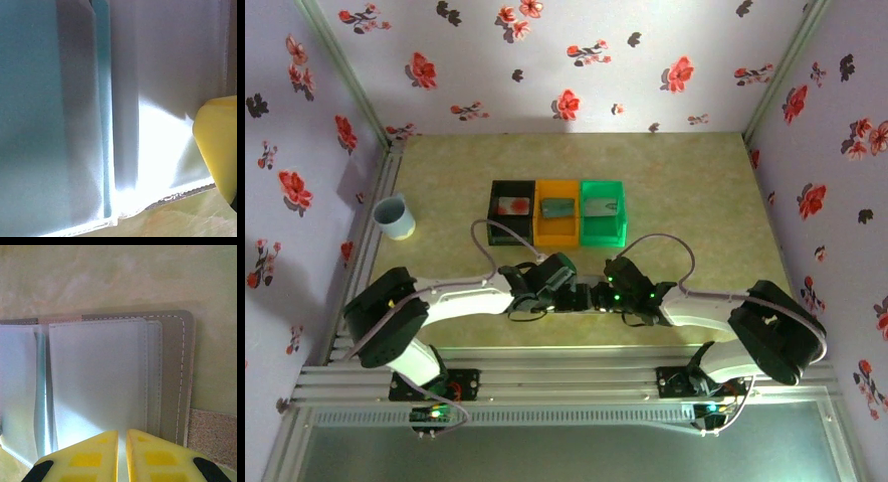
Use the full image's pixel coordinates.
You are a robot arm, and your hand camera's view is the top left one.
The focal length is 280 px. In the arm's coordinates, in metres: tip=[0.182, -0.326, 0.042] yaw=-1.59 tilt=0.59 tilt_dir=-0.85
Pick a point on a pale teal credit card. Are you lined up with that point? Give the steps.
Pale teal credit card: pixel (13, 108)
Spot straight below the gripper: (89, 184)
Offset right in the image ≈ -0.029 m
Offset up in the image ≈ 0.031 m
Image right, in the arm's axes = (cos(yaw), sin(yaw)) = (cos(-1.59), sin(-1.59)) = (-0.019, -1.000)
Image up, in the arm's axes = (-sin(yaw), cos(yaw)) = (1.000, -0.019)
Move = offset right · image right + offset up · image up = -0.029 · (-0.019, -1.000) + 0.031 · (1.000, -0.019) = (0.032, 0.028) m
New position = tip + move = (0.182, -0.326) + (0.032, 0.028) = (0.214, -0.298) m
Distance to move = √(0.032² + 0.028²) = 0.043 m
Lined up (within 0.02 m)? 0.043 ≥ 0.02, so no
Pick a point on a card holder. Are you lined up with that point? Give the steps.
Card holder: pixel (176, 51)
Spot straight below the gripper: (89, 184)
Offset right in the image ≈ 0.040 m
Offset up in the image ≈ 0.054 m
Image right, in the arm's axes = (cos(yaw), sin(yaw)) = (cos(-1.59), sin(-1.59)) = (-0.019, -1.000)
Image up, in the arm's axes = (-sin(yaw), cos(yaw)) = (1.000, -0.019)
Move = offset right · image right + offset up · image up = 0.040 · (-0.019, -1.000) + 0.054 · (1.000, -0.019) = (0.053, -0.041) m
New position = tip + move = (0.182, -0.326) + (0.053, -0.041) = (0.235, -0.367) m
Distance to move = √(0.053² + (-0.041)²) = 0.067 m
Lined up (within 0.02 m)? 0.067 ≥ 0.02, so no
